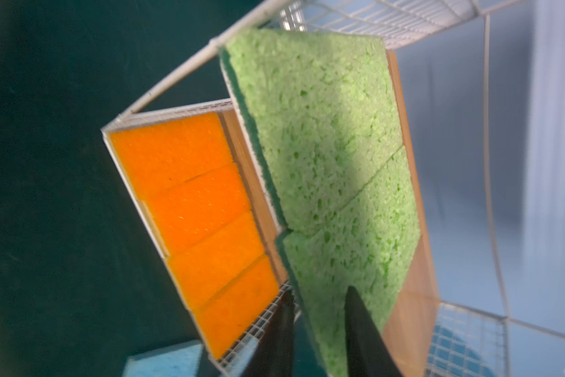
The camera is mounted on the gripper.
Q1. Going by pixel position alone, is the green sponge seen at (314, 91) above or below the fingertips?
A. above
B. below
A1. A

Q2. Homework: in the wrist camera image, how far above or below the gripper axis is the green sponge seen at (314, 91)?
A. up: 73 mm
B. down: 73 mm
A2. A

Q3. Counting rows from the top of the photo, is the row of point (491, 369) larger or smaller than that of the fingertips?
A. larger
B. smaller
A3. A

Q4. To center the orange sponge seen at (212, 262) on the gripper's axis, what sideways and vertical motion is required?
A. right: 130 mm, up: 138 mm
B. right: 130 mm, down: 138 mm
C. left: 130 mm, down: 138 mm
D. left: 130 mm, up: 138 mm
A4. C

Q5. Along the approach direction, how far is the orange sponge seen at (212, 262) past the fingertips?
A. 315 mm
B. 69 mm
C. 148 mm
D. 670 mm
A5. C

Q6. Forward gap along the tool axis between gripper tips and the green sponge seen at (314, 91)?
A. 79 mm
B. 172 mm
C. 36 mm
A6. C

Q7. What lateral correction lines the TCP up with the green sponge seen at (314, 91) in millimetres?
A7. right: 1 mm

